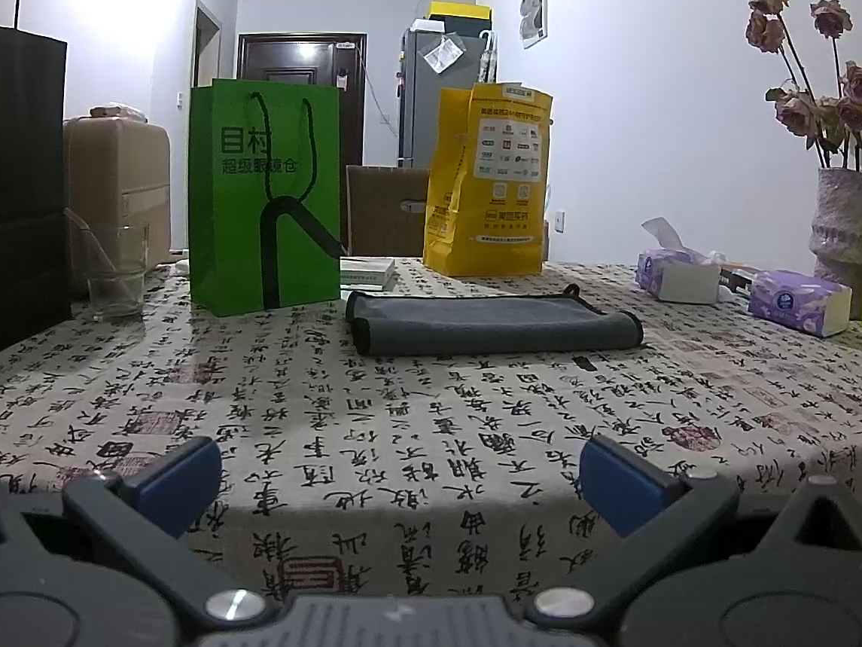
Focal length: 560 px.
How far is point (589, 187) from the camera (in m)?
2.023
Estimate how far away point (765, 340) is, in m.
0.589
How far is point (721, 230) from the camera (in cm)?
122.5
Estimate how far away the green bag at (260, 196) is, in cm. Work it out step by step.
Actual span ≈ 18.3 cm
Endpoints: (188, 198), (338, 195)
Span in pixels = √((338 − 188)² + (198 − 195)²) = 150 px
Distance = focal length × actual span / span in pixels = 560 × 18.3 / 150 = 68.3 cm
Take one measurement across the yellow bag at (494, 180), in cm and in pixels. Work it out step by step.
Actual span ≈ 19.2 cm
Endpoints: (430, 177), (546, 184)
Span in pixels = √((546 − 430)² + (184 − 177)²) = 116 px
